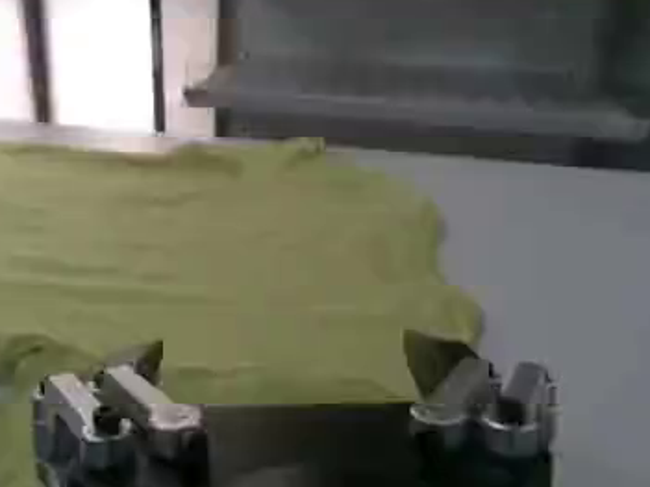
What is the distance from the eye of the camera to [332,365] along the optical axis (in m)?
0.33

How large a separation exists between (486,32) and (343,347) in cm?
131.9

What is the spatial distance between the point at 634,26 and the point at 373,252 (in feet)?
4.11

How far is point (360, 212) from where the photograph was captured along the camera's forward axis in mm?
529

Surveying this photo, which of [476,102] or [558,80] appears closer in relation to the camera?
[476,102]

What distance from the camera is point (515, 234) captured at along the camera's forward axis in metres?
0.51

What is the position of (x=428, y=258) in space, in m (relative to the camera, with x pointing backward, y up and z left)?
(-0.455, -0.010, -0.074)

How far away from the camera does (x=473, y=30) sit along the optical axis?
4.860 feet

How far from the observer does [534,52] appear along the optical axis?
1.49 m

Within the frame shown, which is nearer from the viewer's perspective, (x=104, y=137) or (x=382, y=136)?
(x=104, y=137)

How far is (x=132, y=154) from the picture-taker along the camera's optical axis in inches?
24.63

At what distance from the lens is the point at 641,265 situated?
1.562 ft

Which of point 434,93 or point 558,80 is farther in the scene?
point 558,80

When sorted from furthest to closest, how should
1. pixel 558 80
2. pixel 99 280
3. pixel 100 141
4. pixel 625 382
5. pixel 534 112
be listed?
pixel 558 80, pixel 534 112, pixel 100 141, pixel 99 280, pixel 625 382

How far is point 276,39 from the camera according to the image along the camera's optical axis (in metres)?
1.54

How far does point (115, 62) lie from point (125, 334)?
1.72 meters

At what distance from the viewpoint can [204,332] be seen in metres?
0.35

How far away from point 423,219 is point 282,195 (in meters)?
0.13

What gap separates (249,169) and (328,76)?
830 millimetres

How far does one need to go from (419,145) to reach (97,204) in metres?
1.18

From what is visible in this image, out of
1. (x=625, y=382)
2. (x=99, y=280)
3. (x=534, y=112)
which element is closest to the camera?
(x=625, y=382)

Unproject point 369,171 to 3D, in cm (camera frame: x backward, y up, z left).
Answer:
(-61.9, 7.3, -4.3)

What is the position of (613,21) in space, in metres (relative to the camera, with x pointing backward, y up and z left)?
(-1.430, 0.506, -0.655)
